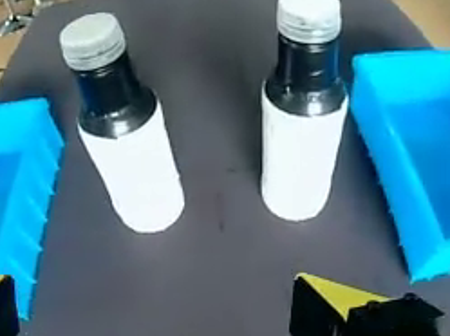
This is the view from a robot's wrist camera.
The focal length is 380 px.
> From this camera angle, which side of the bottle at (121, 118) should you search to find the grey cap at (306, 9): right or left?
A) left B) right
B)
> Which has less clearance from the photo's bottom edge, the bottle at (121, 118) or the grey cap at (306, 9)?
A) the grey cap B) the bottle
B)
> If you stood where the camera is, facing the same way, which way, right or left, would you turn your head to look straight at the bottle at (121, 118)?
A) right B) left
B)
